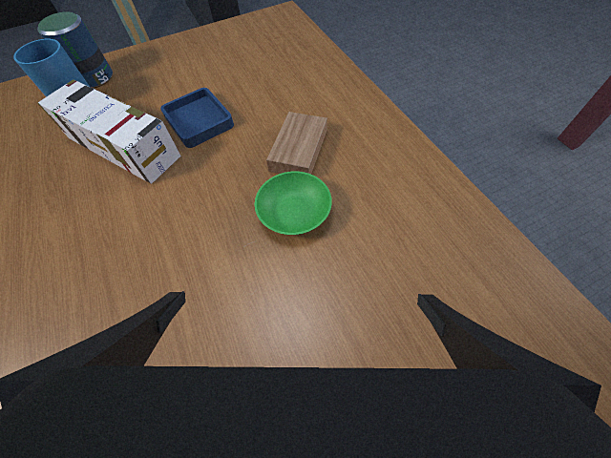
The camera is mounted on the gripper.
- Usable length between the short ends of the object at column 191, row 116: 4 inches
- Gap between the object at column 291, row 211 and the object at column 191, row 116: 6 inches
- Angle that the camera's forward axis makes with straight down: 31°
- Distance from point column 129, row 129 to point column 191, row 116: 5 inches
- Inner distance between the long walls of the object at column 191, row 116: 3 inches
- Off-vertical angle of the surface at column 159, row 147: 0°
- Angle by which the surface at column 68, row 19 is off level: 0°
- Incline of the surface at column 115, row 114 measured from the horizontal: 0°
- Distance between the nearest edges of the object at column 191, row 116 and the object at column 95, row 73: 7 inches
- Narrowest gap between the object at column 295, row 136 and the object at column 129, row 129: 6 inches
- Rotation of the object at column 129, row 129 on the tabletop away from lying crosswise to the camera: 32°
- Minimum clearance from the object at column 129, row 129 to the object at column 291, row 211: 7 inches
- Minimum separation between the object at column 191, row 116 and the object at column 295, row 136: 4 inches
